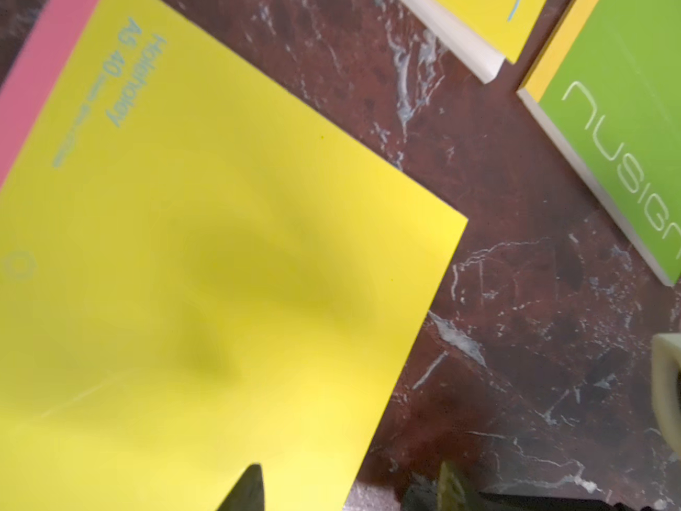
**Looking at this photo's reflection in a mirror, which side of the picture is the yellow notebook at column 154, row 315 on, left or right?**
right

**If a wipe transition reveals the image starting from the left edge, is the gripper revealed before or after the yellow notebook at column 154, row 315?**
after

